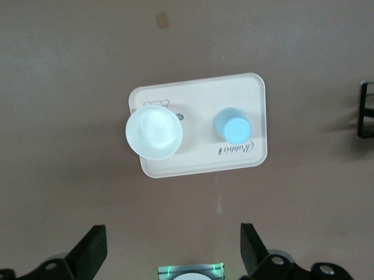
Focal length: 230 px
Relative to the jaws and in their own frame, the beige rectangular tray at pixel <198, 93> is 1 in right, 6 in up and 14 in forward.
